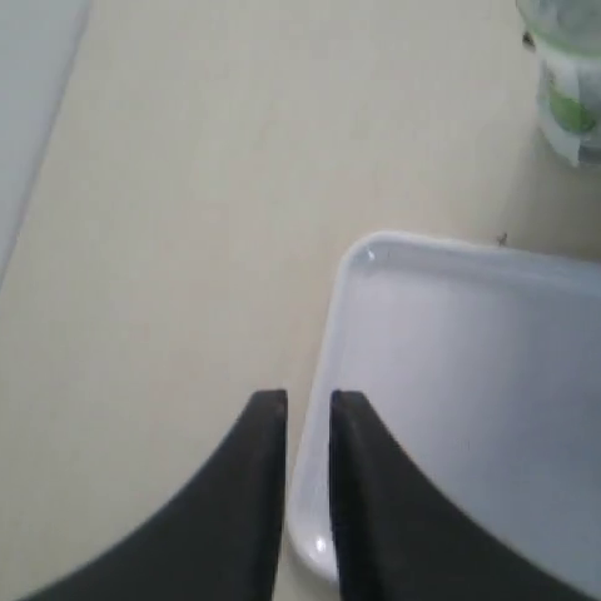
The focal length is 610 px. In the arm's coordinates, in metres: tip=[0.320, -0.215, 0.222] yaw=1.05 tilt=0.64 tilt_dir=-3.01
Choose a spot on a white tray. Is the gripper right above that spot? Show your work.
White tray: at (541, 382)
Spot straight below the gripper: (492, 384)
Error right in the image ~ 0.025 m
Error up in the image ~ 0.002 m
Image right, in the arm's axes = (cos(yaw), sin(yaw)) = (cos(1.05), sin(1.05)) = (0.498, 0.867)
Image up, in the arm's axes = (-sin(yaw), cos(yaw)) = (-0.867, 0.498)
Move = error right * image right + error up * image up = 0.025 * (0.498, 0.867) + 0.002 * (-0.867, 0.498) = (0.011, 0.023) m
New position = tip + move = (0.320, -0.215) + (0.011, 0.023) = (0.331, -0.192) m
Length of the move = sqrt(0.011**2 + 0.023**2) = 0.025 m
Lined up (within 0.02 m)? 0.025 >= 0.02, so no
